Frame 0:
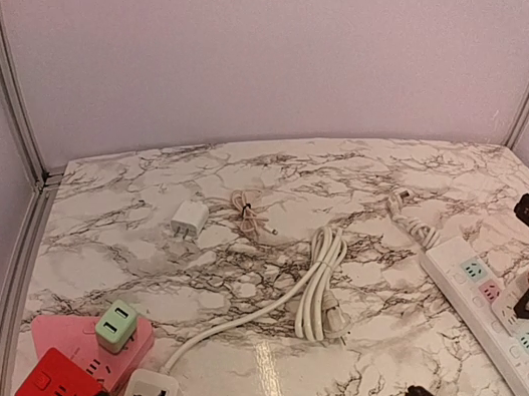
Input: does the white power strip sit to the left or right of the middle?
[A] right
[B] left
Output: [A]
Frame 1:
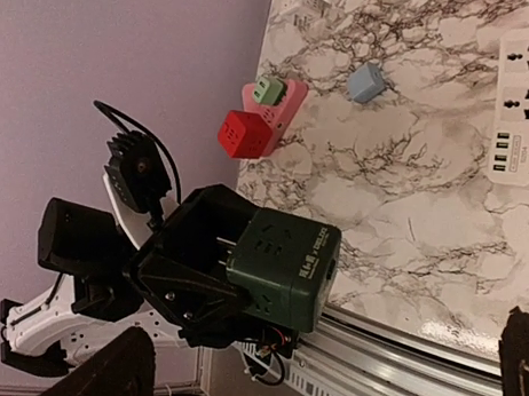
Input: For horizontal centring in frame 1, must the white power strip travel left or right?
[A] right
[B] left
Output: [B]
